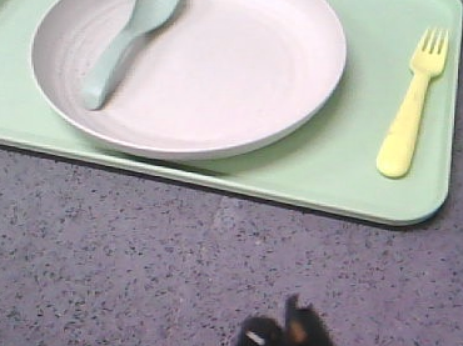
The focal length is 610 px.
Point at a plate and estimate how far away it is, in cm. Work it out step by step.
Position in the image: (245, 61)
Edge pixels: (31, 57), (344, 57)
Size in pixels = 344 - 31 = 313 px
Real size ~ 22.0 cm
Distance from the camera = focal length * real size / size in pixels = 610 * 22.0 / 313 = 42.9 cm
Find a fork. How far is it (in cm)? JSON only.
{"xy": [396, 153], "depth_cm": 41.2}
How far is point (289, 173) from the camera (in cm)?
40.7
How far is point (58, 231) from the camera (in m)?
0.376
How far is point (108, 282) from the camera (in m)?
0.355
